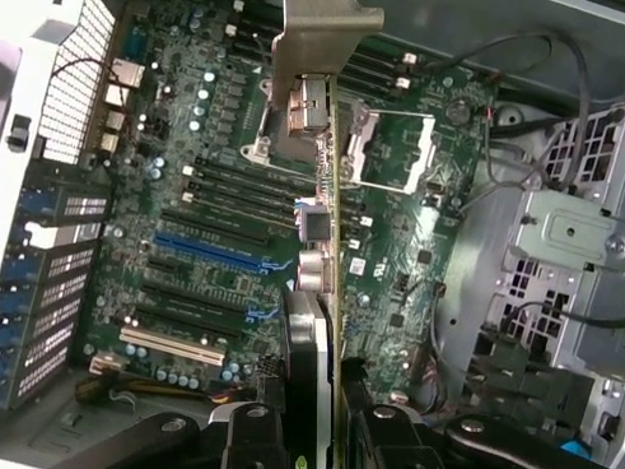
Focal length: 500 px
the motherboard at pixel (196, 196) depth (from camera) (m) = 0.400
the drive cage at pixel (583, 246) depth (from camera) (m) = 0.360
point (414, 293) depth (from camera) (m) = 0.429
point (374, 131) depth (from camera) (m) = 0.412
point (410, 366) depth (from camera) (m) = 0.432
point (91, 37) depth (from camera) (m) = 0.314
